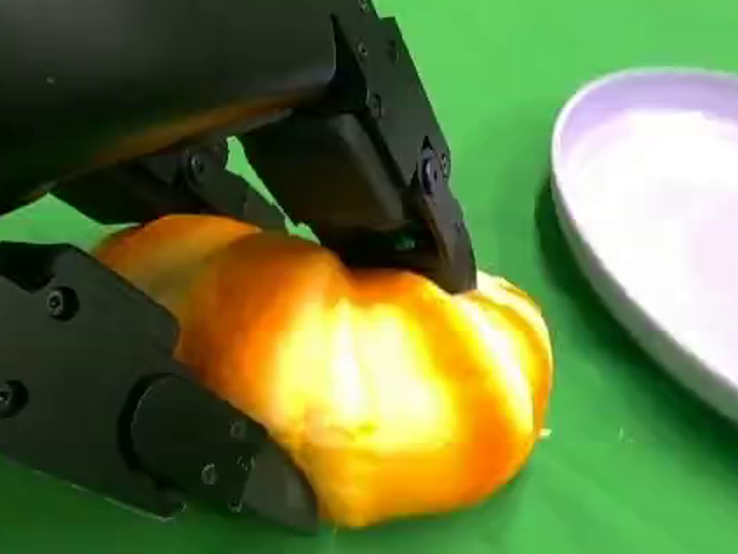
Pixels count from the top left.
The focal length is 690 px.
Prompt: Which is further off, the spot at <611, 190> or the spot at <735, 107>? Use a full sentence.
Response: Seen from the camera, of the spot at <611, 190> and the spot at <735, 107> the further one is the spot at <735, 107>.

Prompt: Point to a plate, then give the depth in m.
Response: <730, 251>, 0.242 m

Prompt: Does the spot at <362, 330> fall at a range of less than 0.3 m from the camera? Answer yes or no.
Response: yes

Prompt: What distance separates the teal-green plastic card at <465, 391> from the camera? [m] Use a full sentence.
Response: I can't find the teal-green plastic card in this picture.

